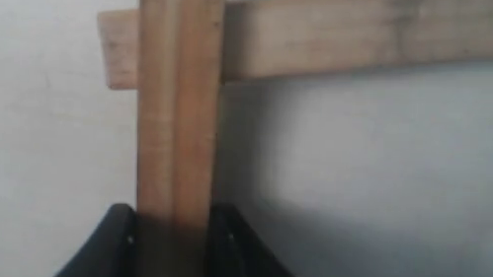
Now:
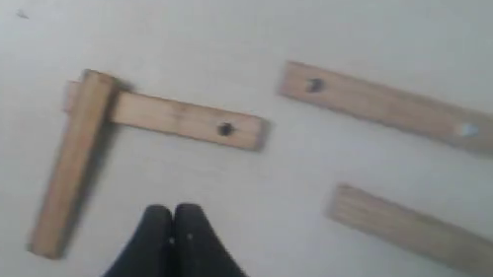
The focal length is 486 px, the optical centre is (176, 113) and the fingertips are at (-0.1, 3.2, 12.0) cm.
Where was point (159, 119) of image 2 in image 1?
[351, 42]
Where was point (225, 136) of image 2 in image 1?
out of view
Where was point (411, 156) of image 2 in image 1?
out of view
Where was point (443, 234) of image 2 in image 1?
out of view
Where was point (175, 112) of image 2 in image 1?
[390, 13]
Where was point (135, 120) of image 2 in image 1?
[294, 61]
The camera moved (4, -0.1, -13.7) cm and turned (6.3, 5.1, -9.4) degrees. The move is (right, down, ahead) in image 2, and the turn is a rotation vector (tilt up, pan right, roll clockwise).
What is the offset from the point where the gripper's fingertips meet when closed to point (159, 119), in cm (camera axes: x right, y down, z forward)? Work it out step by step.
Match in image 1: (351, 42)
Lens distortion: small
Corrected for the turn = (351, 42) rotated by (-6.3, -5.1, 9.4) degrees = (307, 122)
Disparity in x = 307 - 159 = 148 px
Pixels from centre = 307 - 176 = 131 px
Depth = (focal length · move right - pixels from centre · move ahead) / disparity = (486 · 4 - 131 · (-13.7)) / 148 = (1944 - (-1794.7)) / 148 = 3738.7 / 148 = 25.3 cm
Right of the camera = (x - centre x) · depth / focal length = (159 - 176) · 25.3 / 486 = -0.9 cm
Down from the camera = (y - centre y) · depth / focal length = (119 - 113) · 25.3 / 486 = 0.3 cm
Offset = (right, down, depth) - fingertips = (-0.9, 0.3, 25.3) - (-0.1, 3.2, 12.0) = (-0.8, -2.9, 13.3) cm
Between the fingers? no
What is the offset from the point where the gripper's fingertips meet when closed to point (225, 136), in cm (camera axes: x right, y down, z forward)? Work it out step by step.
Match in image 1: out of view, so can't triangulate
Depth by eye ≈ 24.8 cm
Right of the camera = (x - centre x) · depth / focal length = (225 - 176) · 24.8 / 486 = 2.5 cm
Down from the camera = (y - centre y) · depth / focal length = (136 - 113) · 24.8 / 486 = 1.2 cm
Offset = (right, down, depth) - fingertips = (2.5, 1.2, 24.8) - (-0.1, 3.2, 12.0) = (2.6, -2.0, 12.8) cm
Between the fingers? no
